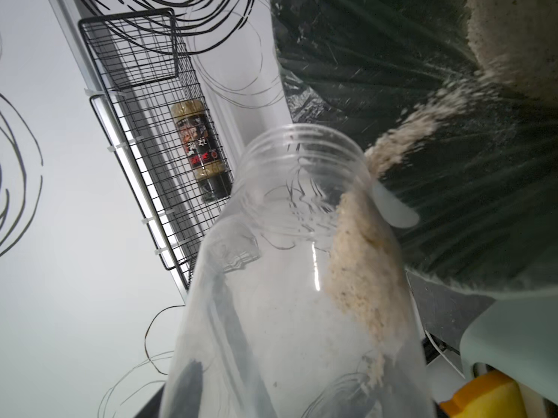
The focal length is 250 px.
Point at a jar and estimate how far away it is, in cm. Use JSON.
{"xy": [203, 149], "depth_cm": 26.9}
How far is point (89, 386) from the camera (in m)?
0.386
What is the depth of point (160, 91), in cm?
37.9
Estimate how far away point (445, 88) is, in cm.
17.5
